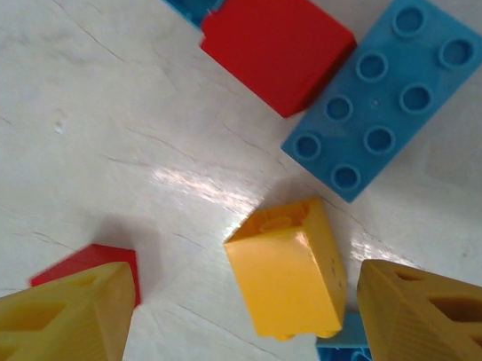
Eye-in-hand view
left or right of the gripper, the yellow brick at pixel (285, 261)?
Right!
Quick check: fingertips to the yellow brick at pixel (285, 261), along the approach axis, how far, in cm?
Around 2.1 cm to go.
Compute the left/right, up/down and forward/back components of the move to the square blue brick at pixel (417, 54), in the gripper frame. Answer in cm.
Go 5.2 cm right, 5.2 cm up and 3.8 cm forward.
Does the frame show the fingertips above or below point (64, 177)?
In the frame, the fingertips are below point (64, 177).
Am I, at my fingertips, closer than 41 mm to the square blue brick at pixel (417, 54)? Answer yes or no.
No.
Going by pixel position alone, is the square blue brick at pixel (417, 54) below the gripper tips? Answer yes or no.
No.
